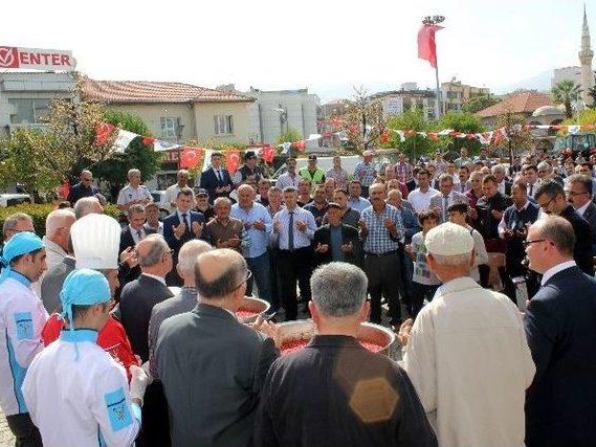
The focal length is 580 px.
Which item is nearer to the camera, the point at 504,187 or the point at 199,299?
the point at 199,299

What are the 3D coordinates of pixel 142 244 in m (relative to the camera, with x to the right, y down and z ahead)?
(-1.13, 0.15, 4.27)

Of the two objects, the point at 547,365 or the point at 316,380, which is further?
the point at 547,365

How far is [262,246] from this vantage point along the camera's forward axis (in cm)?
841

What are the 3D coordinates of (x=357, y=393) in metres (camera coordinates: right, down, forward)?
(0.22, 0.63, 2.16)

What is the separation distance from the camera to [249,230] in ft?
27.5

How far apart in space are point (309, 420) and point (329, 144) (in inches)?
2338

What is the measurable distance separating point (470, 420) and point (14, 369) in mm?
2945

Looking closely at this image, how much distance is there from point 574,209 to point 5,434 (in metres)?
5.98

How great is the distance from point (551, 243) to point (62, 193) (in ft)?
58.0

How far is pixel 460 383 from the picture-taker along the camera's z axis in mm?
2761

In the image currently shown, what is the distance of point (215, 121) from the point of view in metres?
44.1

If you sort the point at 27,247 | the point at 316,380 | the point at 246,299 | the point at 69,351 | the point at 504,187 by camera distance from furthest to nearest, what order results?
the point at 504,187 → the point at 246,299 → the point at 27,247 → the point at 69,351 → the point at 316,380

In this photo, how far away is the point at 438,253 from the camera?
2.92 metres

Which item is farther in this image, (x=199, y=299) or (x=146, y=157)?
(x=146, y=157)

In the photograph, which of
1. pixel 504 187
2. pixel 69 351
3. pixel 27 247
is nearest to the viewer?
pixel 69 351

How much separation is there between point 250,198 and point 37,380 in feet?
19.1

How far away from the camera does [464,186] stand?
12215 millimetres

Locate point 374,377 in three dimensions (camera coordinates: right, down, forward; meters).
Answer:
(0.28, 0.57, 2.16)

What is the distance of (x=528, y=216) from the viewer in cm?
732

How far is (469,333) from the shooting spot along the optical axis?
2743mm

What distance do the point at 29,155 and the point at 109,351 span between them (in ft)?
59.2

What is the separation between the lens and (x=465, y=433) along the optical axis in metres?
2.77
